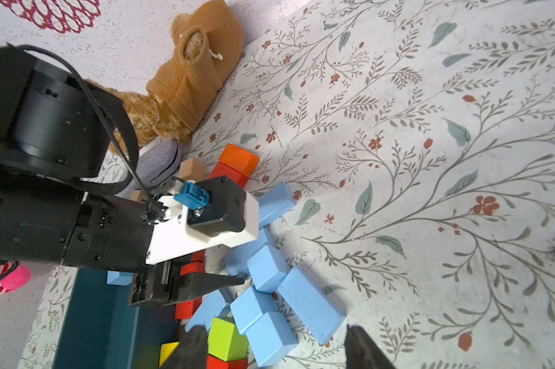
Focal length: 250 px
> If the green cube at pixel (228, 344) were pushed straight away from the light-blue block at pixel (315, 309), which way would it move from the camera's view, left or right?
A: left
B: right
A
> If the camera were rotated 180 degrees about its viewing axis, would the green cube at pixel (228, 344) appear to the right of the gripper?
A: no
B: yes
B
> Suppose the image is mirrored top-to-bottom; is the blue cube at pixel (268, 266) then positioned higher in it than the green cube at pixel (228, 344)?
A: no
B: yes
A
